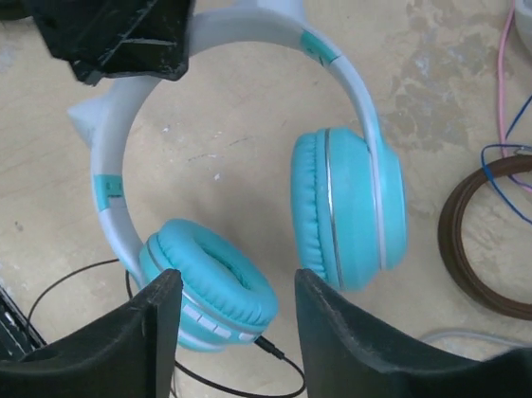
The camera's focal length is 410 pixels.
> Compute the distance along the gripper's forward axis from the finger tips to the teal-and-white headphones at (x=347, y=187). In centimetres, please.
6 centimetres
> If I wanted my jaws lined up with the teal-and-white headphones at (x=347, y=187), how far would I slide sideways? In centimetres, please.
5 centimetres to the right
